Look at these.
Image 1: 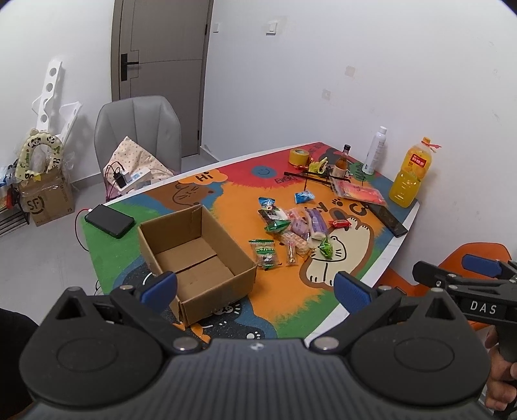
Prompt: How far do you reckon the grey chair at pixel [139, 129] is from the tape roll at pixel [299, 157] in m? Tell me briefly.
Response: Estimated: 0.853 m.

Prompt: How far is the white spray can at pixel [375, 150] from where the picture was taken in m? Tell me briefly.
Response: Looks like 0.959 m.

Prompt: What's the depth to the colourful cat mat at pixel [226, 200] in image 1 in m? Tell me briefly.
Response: Depth: 0.728 m.

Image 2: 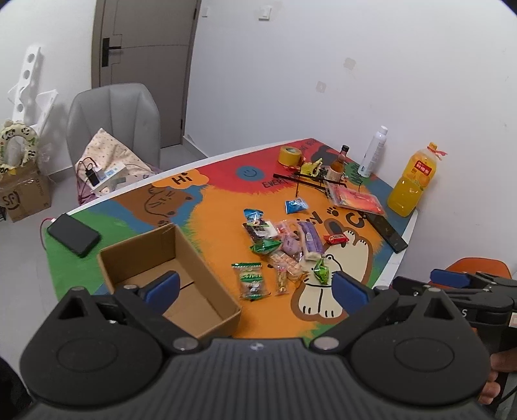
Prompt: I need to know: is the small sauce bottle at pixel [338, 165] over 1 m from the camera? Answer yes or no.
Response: No.

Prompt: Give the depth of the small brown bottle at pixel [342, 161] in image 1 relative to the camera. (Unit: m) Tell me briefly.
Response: It's roughly 0.894 m from the lens.

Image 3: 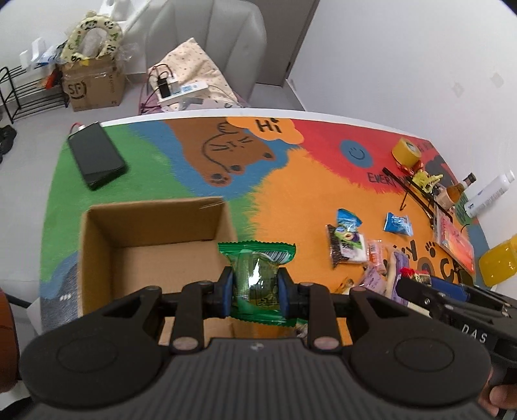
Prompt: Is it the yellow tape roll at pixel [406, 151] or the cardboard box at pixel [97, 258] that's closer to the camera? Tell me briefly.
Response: The cardboard box sits closer.

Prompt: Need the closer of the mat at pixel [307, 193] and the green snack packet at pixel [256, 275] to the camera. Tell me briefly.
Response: Closer: the green snack packet

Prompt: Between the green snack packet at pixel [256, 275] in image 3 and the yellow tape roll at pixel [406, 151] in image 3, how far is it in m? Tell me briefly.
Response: The distance is about 0.614 m.

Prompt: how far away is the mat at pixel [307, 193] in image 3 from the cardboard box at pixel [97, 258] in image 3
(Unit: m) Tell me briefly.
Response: Around 0.350 m, point to point.

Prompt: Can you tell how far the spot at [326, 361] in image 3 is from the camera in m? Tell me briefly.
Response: 0.052 m from the camera.

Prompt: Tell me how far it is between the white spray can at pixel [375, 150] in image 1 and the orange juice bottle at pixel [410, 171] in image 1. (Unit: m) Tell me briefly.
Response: Roughly 0.229 m in a straight line.

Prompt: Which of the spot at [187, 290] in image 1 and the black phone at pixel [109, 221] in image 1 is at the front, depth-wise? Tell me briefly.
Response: The spot at [187, 290] in image 1, it seems.

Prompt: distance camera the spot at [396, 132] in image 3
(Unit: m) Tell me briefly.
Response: Roughly 0.679 m from the viewpoint.

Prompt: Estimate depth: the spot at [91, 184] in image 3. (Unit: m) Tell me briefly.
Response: I'd estimate 0.313 m.

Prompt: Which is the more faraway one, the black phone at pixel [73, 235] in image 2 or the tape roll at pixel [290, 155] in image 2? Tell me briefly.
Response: The tape roll, it's more distant.

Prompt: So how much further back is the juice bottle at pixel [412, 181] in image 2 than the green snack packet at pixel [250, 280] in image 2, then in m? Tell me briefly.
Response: The juice bottle at pixel [412, 181] in image 2 is 0.250 m farther back.

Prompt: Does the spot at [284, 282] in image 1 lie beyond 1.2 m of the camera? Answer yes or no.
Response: No.

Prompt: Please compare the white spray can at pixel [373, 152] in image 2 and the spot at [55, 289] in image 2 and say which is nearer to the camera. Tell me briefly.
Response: That would be the spot at [55, 289] in image 2.

